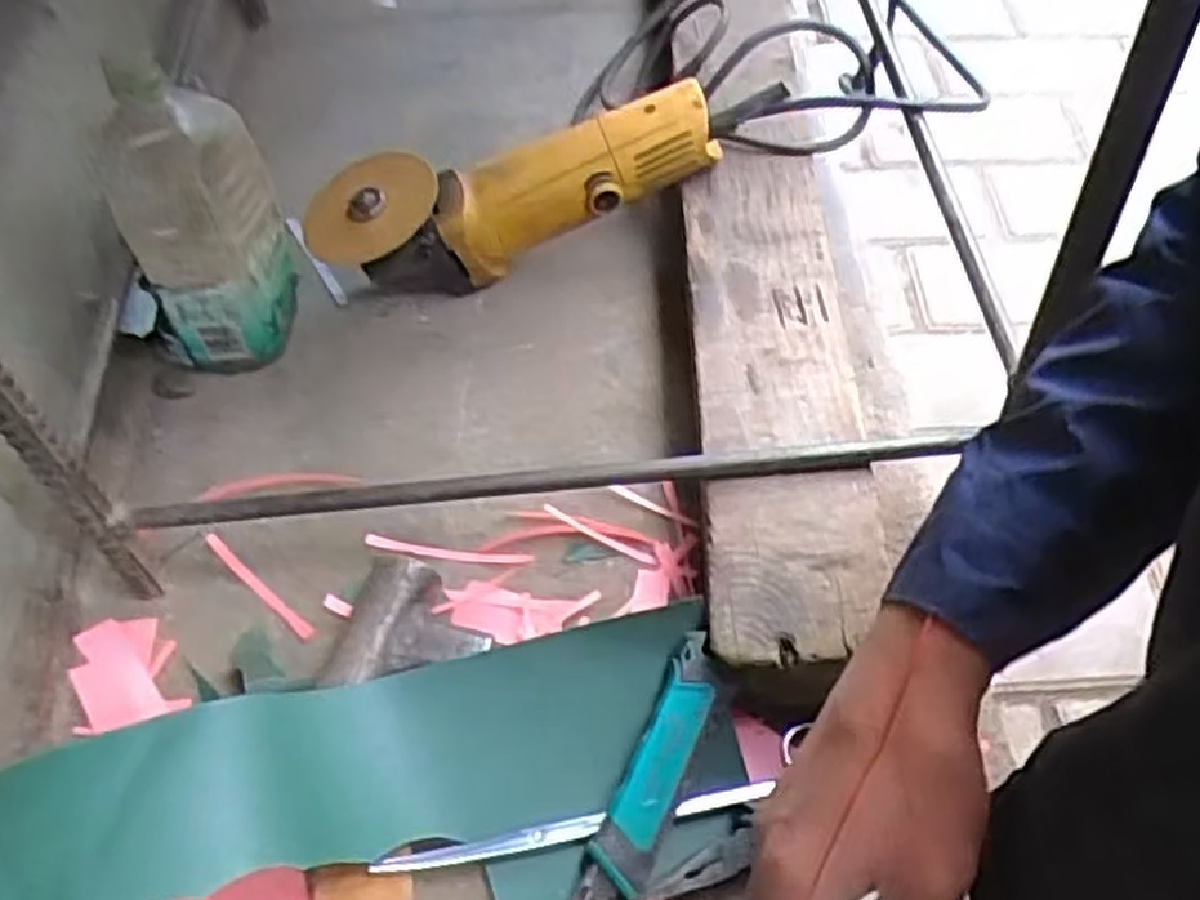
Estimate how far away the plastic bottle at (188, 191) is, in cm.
63.6
